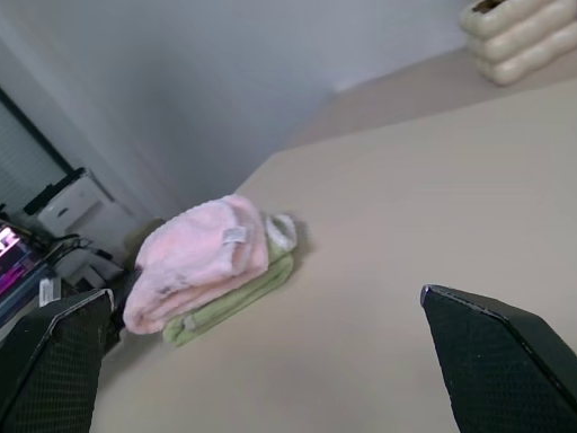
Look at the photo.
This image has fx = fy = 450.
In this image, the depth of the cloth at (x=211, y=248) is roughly 45.3 centimetres.
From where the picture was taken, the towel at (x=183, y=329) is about 49.1 centimetres away.
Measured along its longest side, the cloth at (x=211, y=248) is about 16.1 centimetres.
